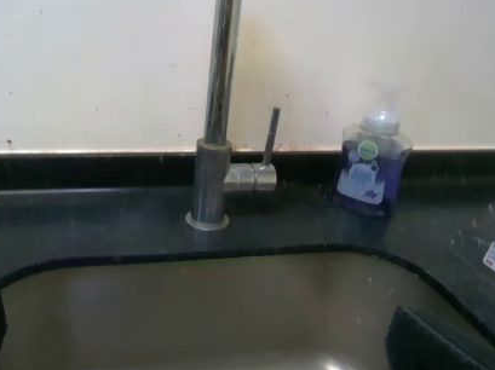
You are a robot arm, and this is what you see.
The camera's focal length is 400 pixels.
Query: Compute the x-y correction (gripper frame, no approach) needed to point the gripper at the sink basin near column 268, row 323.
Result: 0.073 meters to the right, then 0.268 meters down.
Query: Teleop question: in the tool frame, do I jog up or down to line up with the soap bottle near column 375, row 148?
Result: Down.
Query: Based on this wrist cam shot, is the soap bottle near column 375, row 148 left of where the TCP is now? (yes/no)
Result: No.
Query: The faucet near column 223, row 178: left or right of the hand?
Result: Right.
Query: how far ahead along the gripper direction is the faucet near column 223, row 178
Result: Approximately 0.298 meters.
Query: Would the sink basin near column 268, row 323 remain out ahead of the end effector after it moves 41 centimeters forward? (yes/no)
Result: No.
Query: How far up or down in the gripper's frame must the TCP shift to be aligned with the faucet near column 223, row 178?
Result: 0.126 meters down.
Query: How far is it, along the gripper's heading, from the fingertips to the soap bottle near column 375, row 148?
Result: Approximately 0.363 meters.
